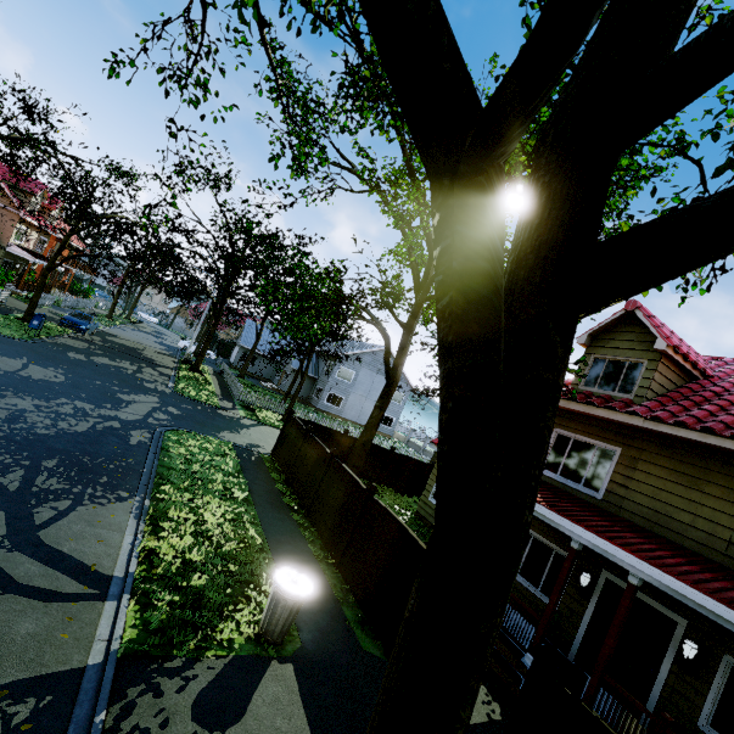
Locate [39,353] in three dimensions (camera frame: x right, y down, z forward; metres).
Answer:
(-15.45, -0.61, 18.36)

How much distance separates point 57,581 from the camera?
5.87 metres

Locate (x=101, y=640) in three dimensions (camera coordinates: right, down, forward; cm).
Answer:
(-362, 374, 523)

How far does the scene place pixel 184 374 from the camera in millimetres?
29750

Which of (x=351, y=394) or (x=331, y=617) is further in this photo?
(x=351, y=394)

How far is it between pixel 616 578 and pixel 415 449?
34752 mm

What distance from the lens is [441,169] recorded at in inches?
66.9

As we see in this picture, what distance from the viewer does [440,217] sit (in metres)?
1.79

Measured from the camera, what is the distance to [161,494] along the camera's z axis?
990 centimetres

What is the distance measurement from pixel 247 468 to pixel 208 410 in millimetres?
8218

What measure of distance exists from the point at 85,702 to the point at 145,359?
2889 centimetres

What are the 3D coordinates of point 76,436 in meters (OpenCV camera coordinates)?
(-8.38, 2.01, 11.15)

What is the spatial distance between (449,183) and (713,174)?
422cm

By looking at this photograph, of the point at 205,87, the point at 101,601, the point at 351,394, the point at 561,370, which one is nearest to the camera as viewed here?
the point at 561,370

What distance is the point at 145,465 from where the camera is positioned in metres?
11.2

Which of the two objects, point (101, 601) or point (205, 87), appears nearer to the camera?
point (101, 601)

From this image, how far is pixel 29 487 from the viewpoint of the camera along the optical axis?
25.8 feet

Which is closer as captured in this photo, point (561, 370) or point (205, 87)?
point (561, 370)

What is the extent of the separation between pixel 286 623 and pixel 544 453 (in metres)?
6.03

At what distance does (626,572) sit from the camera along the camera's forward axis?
8.73 metres

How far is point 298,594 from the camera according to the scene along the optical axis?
6240 millimetres

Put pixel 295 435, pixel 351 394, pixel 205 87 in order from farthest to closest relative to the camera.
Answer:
pixel 351 394, pixel 295 435, pixel 205 87

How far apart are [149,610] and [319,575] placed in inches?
156
